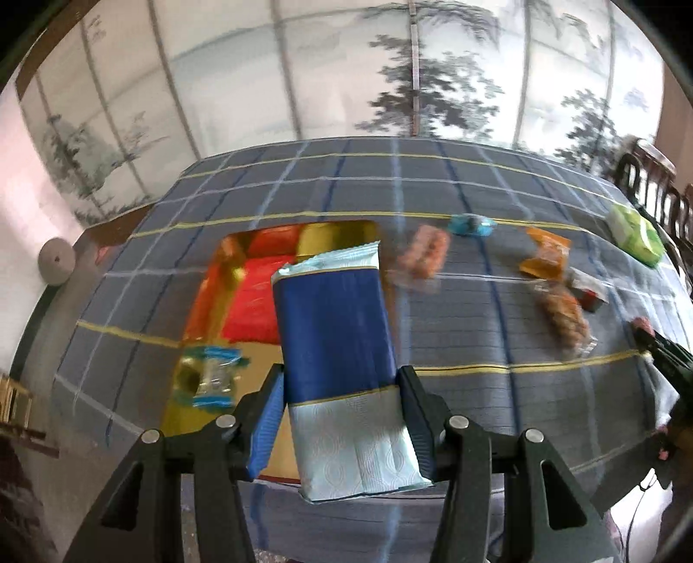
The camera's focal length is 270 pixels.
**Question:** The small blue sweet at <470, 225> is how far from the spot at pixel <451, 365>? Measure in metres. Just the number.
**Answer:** 0.184

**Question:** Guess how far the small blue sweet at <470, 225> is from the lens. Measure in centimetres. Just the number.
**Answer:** 29.7

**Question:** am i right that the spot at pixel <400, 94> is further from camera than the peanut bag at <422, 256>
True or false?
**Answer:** True.

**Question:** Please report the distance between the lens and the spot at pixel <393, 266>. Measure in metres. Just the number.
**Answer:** 0.279

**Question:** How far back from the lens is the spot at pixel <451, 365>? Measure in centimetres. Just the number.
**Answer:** 21.3

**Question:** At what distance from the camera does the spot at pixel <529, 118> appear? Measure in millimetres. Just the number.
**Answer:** 735

